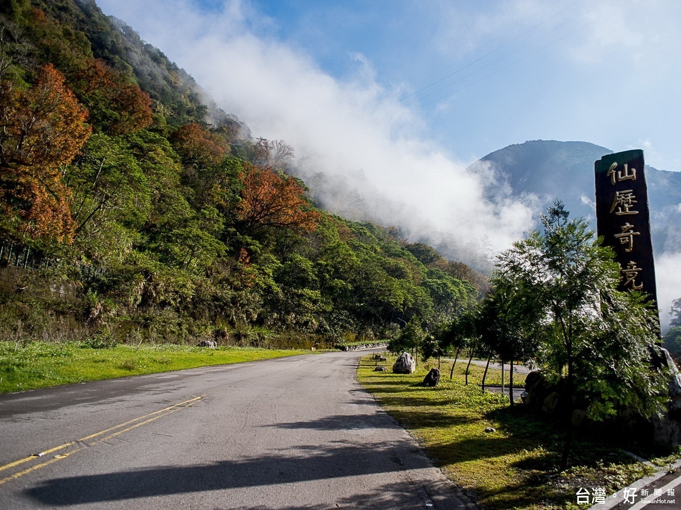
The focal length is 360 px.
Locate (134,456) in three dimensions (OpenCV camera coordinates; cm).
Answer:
(-310, 304, 536)

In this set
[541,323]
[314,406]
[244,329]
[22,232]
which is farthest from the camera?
[244,329]

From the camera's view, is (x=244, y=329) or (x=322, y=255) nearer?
(x=244, y=329)

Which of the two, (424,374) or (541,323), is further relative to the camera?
(424,374)

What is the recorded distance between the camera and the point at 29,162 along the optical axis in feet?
67.2

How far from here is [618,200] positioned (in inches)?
410

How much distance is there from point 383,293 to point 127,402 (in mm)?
63593

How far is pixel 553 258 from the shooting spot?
685cm

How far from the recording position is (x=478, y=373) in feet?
109

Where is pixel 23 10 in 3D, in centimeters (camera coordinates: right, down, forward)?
(-3919, -3028, 4400)

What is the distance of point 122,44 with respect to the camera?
7694cm

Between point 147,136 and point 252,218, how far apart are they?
17427mm

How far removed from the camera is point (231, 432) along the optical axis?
280 inches

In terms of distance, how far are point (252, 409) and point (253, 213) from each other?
4673cm

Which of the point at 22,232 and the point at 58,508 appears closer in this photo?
the point at 58,508

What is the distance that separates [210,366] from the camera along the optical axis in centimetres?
2098

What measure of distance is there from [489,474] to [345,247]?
198 feet

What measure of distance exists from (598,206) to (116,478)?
43.4 feet

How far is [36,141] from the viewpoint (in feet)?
68.8

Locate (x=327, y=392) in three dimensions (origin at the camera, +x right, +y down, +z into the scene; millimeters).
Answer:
(-490, 5306, 13664)

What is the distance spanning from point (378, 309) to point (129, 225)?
51.9m

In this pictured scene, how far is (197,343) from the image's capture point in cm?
3209

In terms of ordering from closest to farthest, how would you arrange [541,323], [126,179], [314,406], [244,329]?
[541,323] < [314,406] < [126,179] < [244,329]
